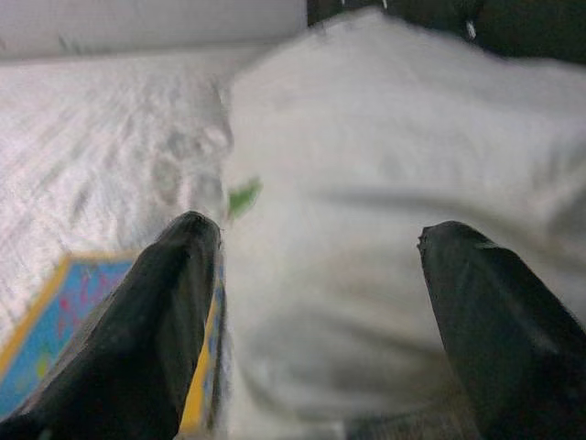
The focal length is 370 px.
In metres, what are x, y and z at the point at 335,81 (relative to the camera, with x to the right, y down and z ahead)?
(0.037, -0.116, 0.320)

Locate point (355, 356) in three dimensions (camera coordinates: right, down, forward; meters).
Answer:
(0.037, 0.080, 0.216)

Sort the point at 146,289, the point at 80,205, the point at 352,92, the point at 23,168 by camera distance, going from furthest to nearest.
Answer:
the point at 23,168, the point at 80,205, the point at 352,92, the point at 146,289

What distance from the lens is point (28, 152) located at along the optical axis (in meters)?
0.618

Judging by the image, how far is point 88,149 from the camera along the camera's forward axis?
2.031 ft

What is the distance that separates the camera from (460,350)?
8.2cm

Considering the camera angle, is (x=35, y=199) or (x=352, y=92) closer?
(x=352, y=92)

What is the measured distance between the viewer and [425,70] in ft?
0.926

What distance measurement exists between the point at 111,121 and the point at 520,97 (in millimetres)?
709

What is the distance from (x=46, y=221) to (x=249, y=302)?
34.4 centimetres

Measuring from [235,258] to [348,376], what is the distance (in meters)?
0.107

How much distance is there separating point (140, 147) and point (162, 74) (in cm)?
47.8

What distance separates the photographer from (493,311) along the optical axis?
0.224ft

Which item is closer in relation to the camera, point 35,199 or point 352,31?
point 352,31

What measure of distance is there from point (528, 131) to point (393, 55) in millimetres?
155

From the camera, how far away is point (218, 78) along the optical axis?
938 millimetres

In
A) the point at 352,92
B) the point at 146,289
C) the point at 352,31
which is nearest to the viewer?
the point at 146,289

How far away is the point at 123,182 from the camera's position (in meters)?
0.523

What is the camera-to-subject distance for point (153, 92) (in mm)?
867

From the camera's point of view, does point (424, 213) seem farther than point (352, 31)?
No

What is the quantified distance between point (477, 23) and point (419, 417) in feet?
1.417

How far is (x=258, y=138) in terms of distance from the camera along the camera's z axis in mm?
330

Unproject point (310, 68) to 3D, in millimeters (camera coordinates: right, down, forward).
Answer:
(18, -147, 371)
